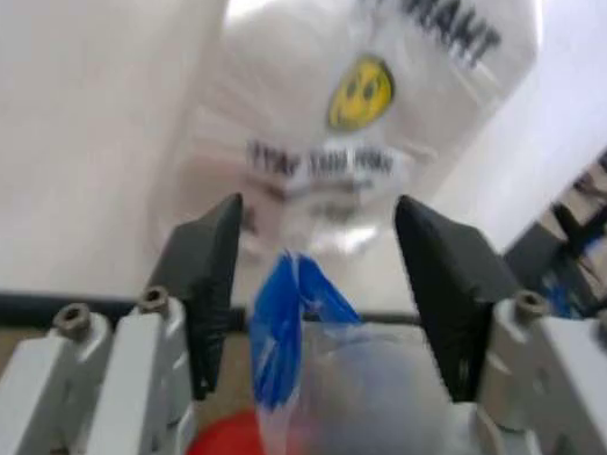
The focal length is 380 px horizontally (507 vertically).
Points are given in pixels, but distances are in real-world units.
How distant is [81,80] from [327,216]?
0.923 feet

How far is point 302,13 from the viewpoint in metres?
0.276

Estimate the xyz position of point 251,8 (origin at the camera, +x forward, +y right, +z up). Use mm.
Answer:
(266, -37, 117)

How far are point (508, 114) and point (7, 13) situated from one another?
54.2cm

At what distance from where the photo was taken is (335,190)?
0.441 m

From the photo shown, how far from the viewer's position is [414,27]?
0.365 metres

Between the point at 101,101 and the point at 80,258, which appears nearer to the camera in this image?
the point at 101,101

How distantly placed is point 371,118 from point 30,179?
342mm

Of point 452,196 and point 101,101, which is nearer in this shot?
point 101,101

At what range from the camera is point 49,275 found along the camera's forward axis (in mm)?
415

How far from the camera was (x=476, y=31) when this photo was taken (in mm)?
381

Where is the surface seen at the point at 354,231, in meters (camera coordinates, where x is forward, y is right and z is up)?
(0.530, 0.072, -0.004)

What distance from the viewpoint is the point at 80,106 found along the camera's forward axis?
315 mm

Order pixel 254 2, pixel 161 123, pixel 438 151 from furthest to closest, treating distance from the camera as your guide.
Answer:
pixel 438 151, pixel 161 123, pixel 254 2

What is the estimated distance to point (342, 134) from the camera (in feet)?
1.285

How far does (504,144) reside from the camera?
0.543 metres

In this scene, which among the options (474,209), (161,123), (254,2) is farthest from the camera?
(474,209)

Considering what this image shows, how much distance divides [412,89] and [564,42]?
0.681ft

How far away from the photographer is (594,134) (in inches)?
23.89

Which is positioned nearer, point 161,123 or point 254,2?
point 254,2

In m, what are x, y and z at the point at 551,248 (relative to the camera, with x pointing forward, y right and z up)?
(1.316, 0.852, -0.055)

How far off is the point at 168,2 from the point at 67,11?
7.3 centimetres

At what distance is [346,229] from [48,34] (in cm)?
36.4
